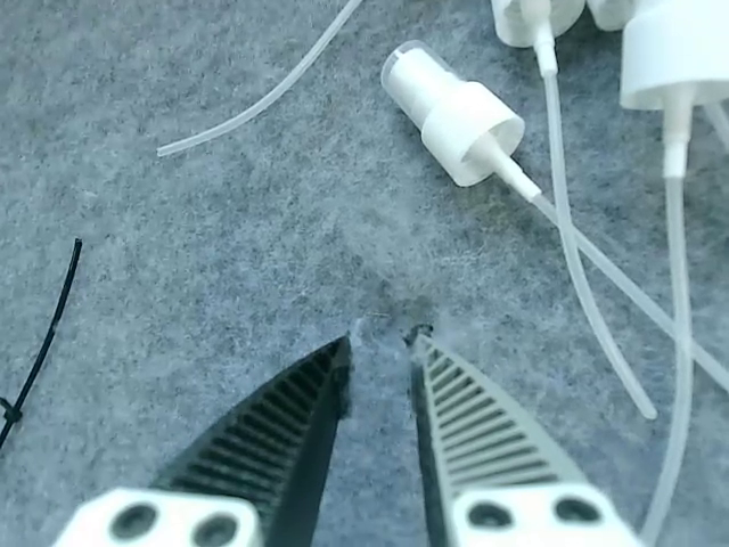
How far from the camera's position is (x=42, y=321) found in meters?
0.20

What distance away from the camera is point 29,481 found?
0.626 ft

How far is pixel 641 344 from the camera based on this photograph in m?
0.12

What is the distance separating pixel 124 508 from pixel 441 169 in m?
0.11

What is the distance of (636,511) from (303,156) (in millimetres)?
130

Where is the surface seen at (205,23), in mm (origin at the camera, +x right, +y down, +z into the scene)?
(-57, -89, 185)

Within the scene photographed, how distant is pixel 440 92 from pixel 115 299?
0.13 metres

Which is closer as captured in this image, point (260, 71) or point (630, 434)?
point (630, 434)

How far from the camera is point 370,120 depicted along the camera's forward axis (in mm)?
155

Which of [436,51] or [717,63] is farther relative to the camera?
[436,51]

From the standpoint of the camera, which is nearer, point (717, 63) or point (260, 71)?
point (717, 63)

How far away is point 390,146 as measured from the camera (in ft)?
0.50

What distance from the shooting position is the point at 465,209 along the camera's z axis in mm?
141

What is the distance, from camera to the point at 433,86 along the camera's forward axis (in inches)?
5.23

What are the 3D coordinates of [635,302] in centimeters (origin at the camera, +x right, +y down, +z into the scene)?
(6.4, 0.7, 12.3)

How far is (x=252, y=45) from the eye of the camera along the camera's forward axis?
17.6 centimetres

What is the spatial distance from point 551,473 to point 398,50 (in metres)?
0.11
